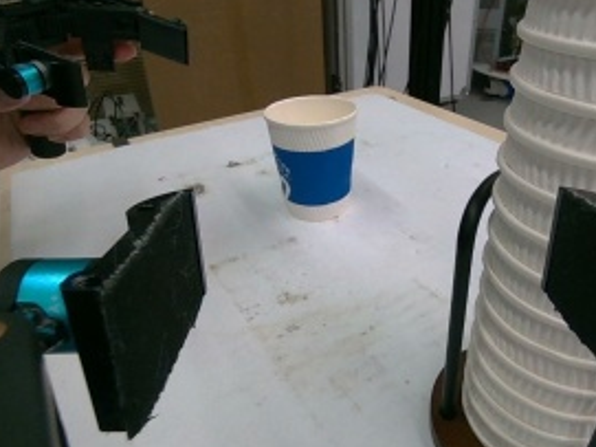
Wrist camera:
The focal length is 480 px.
**Along whichever side is longest, how long is the cup @ (315, 135)? Use a full sentence.**
The estimate for the length of the cup @ (315, 135) is 4.6 inches.

**What's the grasp width for the cup @ (315, 135)? Use a full sentence.**
The real width of the cup @ (315, 135) is roughly 2.5 inches.

**Find the distance between the cup @ (315, 135) and the camera. Use a full sentence.**
In camera coordinates, the cup @ (315, 135) has a depth of 14.9 inches.

